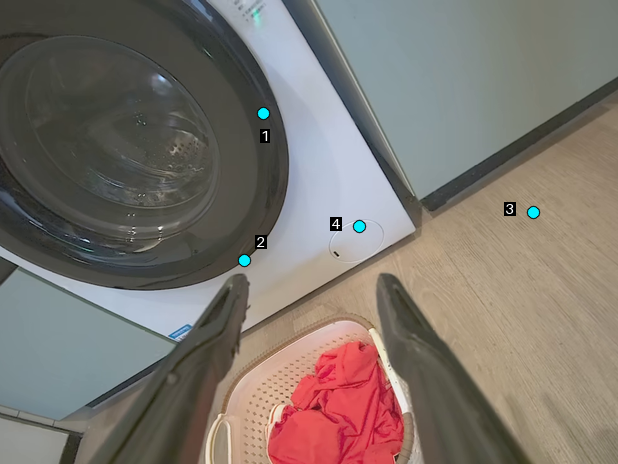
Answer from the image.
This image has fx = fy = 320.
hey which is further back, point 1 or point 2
Point 2.
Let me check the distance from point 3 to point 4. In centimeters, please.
31.1 cm.
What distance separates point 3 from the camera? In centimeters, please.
56.2 cm.
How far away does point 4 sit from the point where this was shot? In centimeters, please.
61.1 cm.
